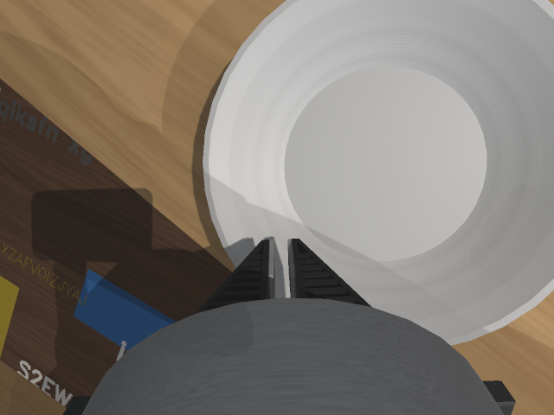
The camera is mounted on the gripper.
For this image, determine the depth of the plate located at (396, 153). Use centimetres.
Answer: I'd say 15.8 cm.
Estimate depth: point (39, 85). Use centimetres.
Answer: It's roughly 21.3 cm from the lens.
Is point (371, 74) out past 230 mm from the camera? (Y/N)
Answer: N
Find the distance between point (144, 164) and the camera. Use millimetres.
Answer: 199 mm.
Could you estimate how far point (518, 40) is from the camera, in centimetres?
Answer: Roughly 12.9 cm.
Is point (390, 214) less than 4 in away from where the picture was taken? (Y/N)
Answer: N
